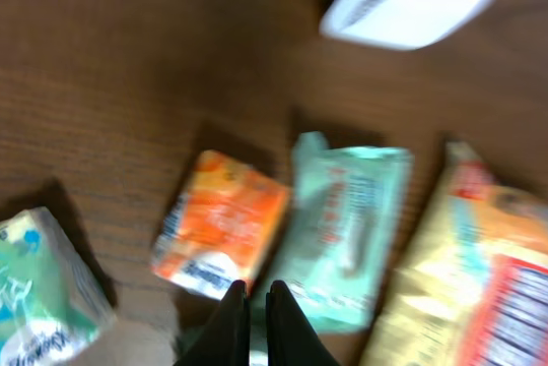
**After trading the spots of the orange packet @ column 213, row 242 and the green wipes pack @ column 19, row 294, which way would the orange packet @ column 213, row 242 have moved in the picture, right or left?**
left

**For a person standing opposite the camera and facing it, which side of the green wipes pack is the orange packet @ column 213, row 242 on from their point of view, left or right?**
left

